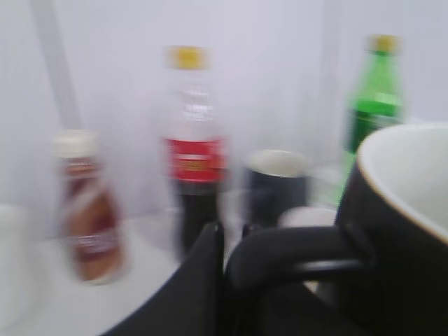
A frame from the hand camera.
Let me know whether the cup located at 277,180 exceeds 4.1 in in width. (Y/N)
N
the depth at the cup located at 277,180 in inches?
16.3 in
